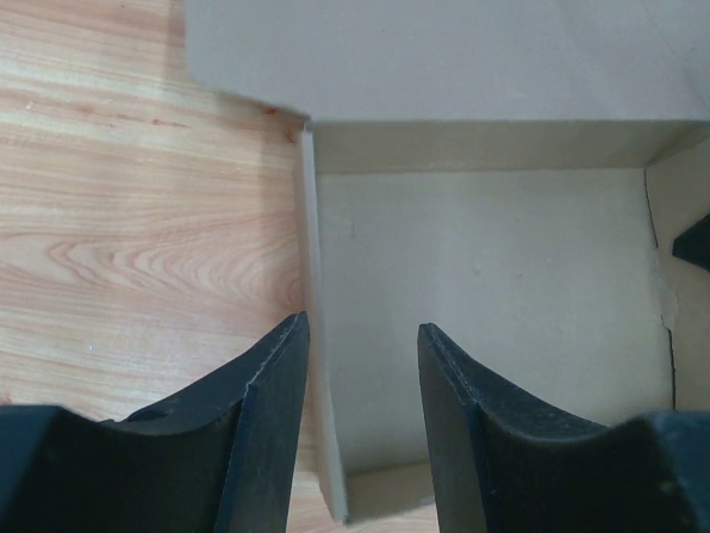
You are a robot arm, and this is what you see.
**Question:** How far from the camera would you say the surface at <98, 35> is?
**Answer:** The camera is separated from the surface at <98, 35> by 27.0 centimetres.

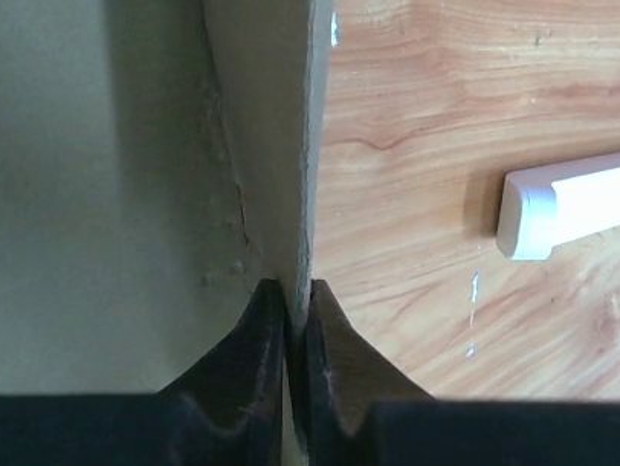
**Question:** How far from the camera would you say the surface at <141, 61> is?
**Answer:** The camera is separated from the surface at <141, 61> by 13.9 centimetres.

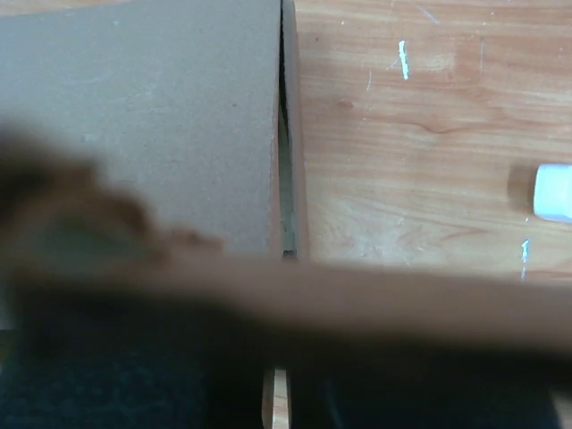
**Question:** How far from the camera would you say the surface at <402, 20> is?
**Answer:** The camera is separated from the surface at <402, 20> by 22.9 centimetres.

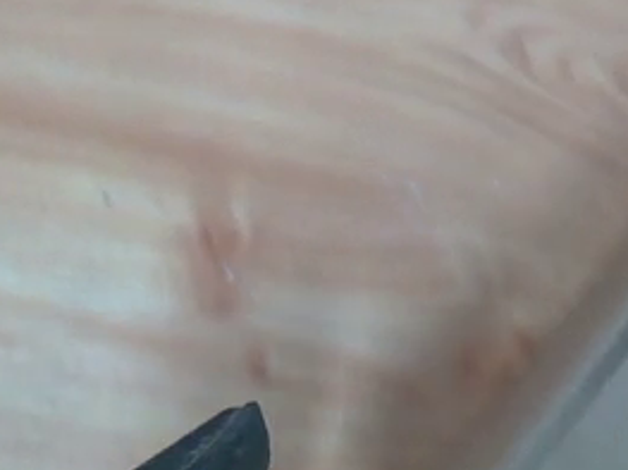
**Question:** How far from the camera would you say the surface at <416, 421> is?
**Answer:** The camera is separated from the surface at <416, 421> by 25.7 centimetres.

